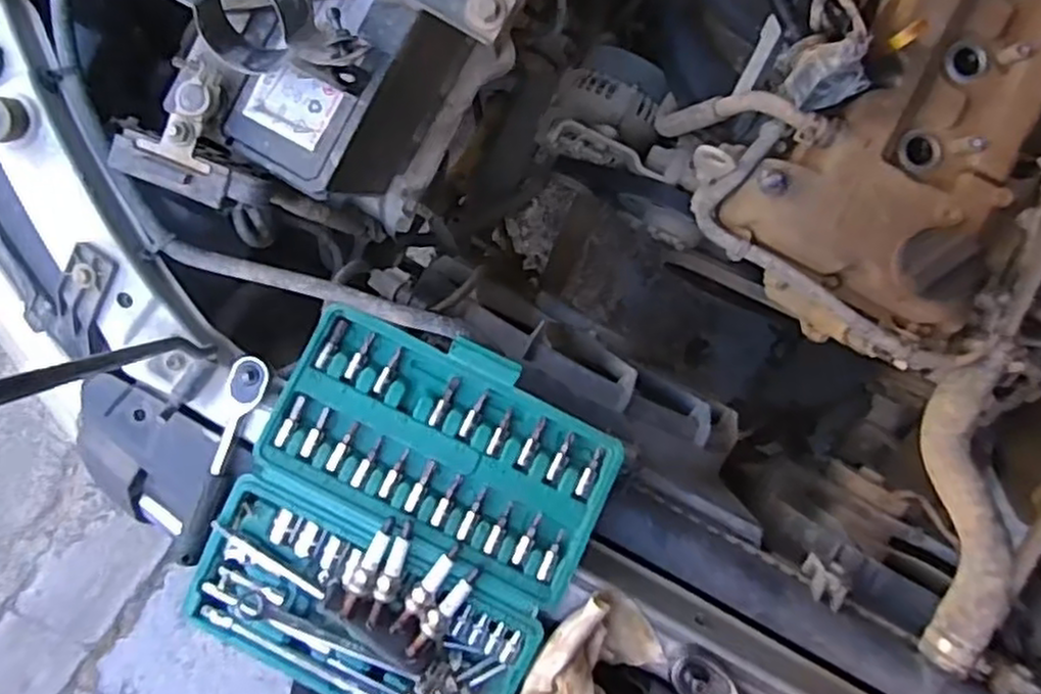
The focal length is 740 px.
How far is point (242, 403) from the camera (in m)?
0.504
